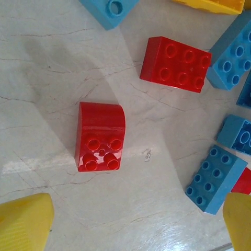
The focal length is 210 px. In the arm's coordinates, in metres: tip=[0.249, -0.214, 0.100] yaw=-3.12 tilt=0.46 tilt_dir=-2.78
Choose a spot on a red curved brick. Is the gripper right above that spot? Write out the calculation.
Red curved brick: at (100, 137)
Where the gripper would land: (100, 151)
Offset right in the image ≈ 0.000 m
Offset up in the image ≈ 0.011 m
Image right, in the arm's axes = (cos(yaw), sin(yaw)) = (cos(-3.12), sin(-3.12)) = (-1.000, -0.022)
Image up, in the arm's axes = (-sin(yaw), cos(yaw)) = (0.022, -1.000)
Move = offset right × image right + offset up × image up = 0.000 × (-1.000, -0.022) + 0.011 × (0.022, -1.000) = (0.000, -0.011) m
Goal = tip + move = (0.249, -0.214) + (0.000, -0.011) = (0.249, -0.225) m
Distance to move = √(0.000² + (-0.011)²) = 0.011 m
Lined up (within 0.02 m)? 0.011 < 0.02, so yes
